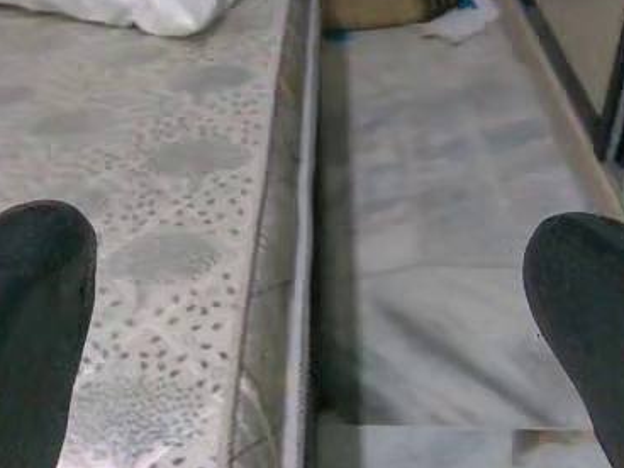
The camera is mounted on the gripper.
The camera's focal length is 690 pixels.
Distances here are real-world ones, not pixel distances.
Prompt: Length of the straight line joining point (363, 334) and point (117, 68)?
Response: Going straight from point (363, 334) to point (117, 68) covers 516 millimeters.

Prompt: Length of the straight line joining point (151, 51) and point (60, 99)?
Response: Going straight from point (151, 51) to point (60, 99) covers 138 millimeters.

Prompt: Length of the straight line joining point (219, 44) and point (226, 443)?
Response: Going straight from point (219, 44) to point (226, 443) covers 574 millimeters.

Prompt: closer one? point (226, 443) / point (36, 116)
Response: When point (226, 443) and point (36, 116) are compared by distance to the camera, the closer is point (226, 443).

